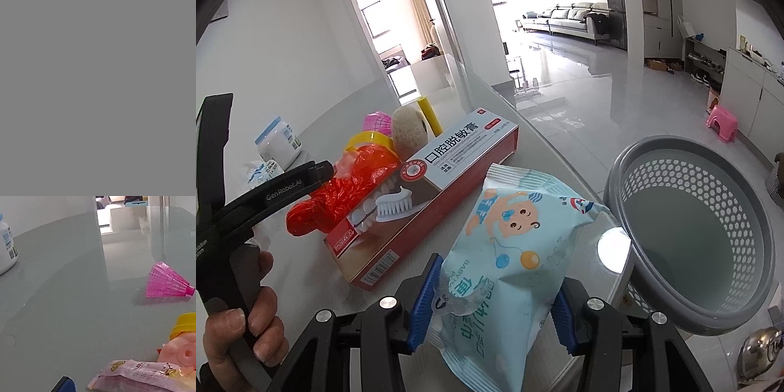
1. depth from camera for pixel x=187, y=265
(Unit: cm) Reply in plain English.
Pixel x=187, y=265 appears at a camera distance of 36.8 cm.
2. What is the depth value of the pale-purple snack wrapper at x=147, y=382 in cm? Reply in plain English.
The range from the camera to the pale-purple snack wrapper at x=147, y=382 is 12.6 cm.
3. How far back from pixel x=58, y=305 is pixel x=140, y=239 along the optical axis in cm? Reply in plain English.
The difference in camera distance, pixel x=140, y=239 minus pixel x=58, y=305, is 18.2 cm.
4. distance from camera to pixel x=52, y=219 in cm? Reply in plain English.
Pixel x=52, y=219 has a depth from the camera of 192.4 cm.
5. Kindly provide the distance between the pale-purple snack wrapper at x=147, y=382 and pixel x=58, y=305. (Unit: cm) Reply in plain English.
Taking depth into account, the pale-purple snack wrapper at x=147, y=382 and pixel x=58, y=305 are 24.5 cm apart.
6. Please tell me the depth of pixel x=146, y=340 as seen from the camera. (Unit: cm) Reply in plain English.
The range from the camera to pixel x=146, y=340 is 23.8 cm.
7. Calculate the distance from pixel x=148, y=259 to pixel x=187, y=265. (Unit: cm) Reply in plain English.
Taking depth into account, pixel x=148, y=259 and pixel x=187, y=265 are 8.4 cm apart.
